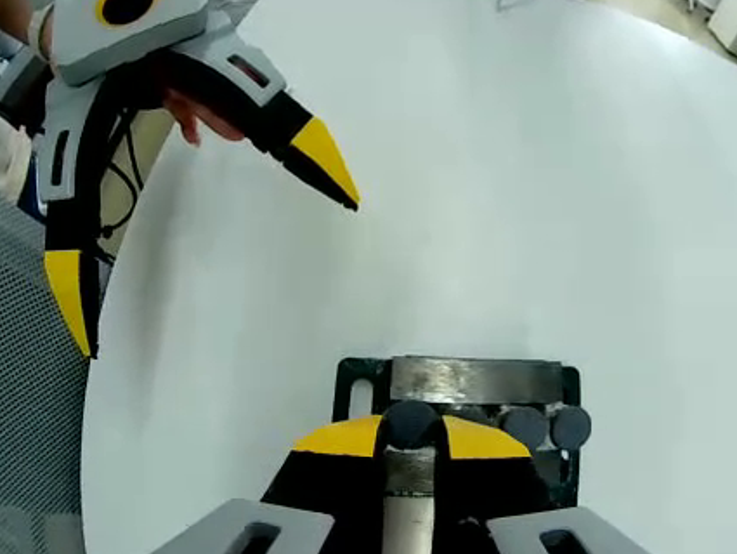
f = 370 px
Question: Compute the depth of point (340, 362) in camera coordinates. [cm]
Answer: 19.6 cm.

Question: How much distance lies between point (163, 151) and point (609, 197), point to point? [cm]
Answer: 36.4 cm.

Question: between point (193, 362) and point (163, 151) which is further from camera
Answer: Point (163, 151).

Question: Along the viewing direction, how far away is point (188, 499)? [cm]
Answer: 17.2 cm.

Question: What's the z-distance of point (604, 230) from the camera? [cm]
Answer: 22.2 cm.

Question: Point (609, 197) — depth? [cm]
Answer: 23.1 cm.

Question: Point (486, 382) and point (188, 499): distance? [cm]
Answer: 18.4 cm.

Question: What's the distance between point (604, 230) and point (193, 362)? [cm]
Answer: 28.8 cm.

